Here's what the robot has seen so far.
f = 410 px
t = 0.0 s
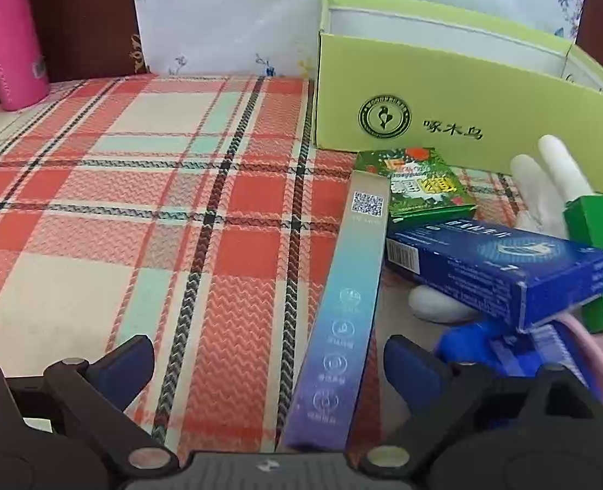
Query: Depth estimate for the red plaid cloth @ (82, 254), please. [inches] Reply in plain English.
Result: Close to 8.1 in.
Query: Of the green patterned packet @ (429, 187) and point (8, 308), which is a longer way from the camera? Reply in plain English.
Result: Probably the green patterned packet @ (429, 187).
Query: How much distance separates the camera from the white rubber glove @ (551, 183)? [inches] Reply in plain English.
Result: It's roughly 7.4 in from the lens.
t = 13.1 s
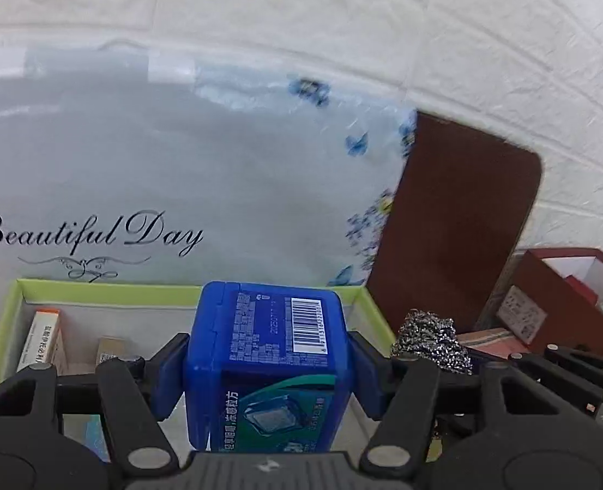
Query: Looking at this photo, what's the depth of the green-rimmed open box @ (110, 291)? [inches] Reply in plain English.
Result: Close to 10.4 in.
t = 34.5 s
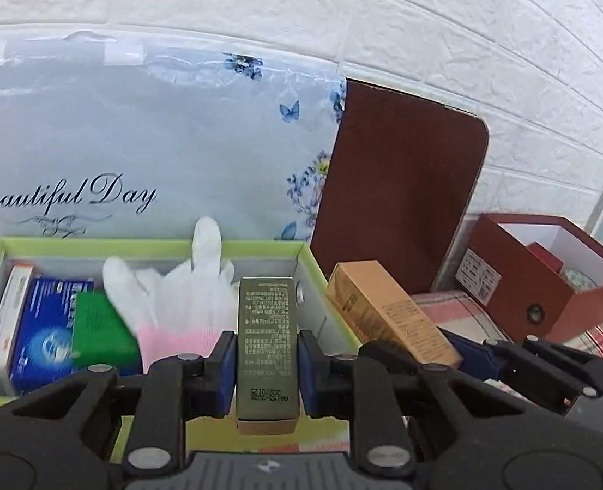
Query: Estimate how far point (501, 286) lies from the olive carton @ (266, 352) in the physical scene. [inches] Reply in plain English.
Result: It's about 17.4 in.
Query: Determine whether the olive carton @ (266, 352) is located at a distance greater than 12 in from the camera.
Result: No
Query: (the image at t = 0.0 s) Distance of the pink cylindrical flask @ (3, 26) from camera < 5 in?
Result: No
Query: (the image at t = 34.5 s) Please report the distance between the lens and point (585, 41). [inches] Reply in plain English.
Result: Looks like 17.4 in.
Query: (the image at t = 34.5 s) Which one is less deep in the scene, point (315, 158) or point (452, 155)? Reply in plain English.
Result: Point (315, 158) sits closer.
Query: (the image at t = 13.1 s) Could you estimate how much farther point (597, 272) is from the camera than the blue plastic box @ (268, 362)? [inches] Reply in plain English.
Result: It's 18.6 in farther away.
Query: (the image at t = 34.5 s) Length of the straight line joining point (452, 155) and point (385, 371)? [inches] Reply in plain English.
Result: Close to 15.0 in.
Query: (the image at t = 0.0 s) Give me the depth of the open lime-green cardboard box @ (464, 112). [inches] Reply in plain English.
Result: I'd say 9.8 in.
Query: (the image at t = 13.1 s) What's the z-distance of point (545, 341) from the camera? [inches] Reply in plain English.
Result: 17.2 in, roughly.
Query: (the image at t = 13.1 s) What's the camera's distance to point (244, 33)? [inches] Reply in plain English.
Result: I'd estimate 9.5 in.
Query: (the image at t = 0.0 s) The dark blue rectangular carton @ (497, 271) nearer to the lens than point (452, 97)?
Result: Yes
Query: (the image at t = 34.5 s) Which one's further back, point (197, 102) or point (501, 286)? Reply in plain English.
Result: Farther: point (501, 286)
